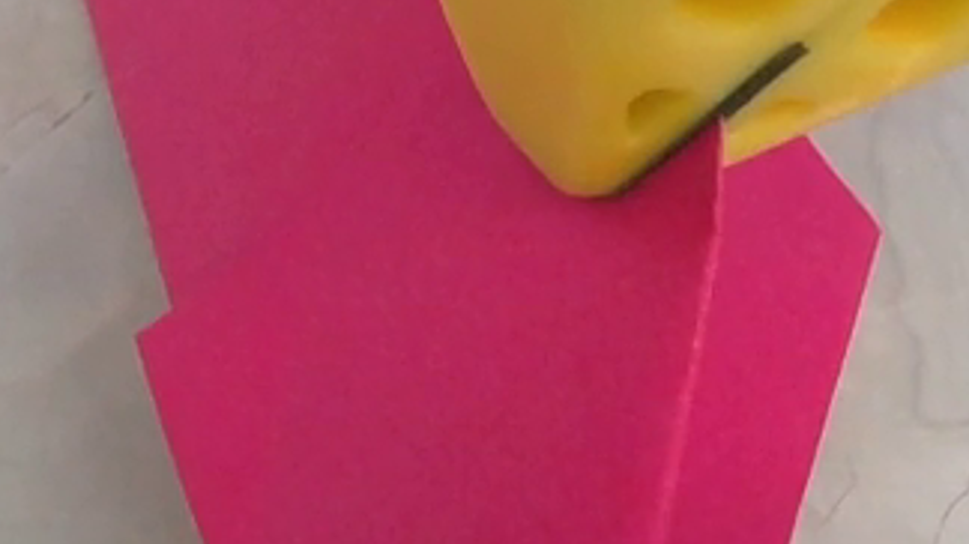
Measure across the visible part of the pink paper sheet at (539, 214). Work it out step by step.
Physical size ≈ 9.1 cm
Edges: (170, 281), (817, 164)
Apparent size = √((817 - 170)² + (281 - 164)²) = 657 px
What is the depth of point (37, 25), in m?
0.18
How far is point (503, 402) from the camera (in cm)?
10.3
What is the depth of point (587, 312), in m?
0.10
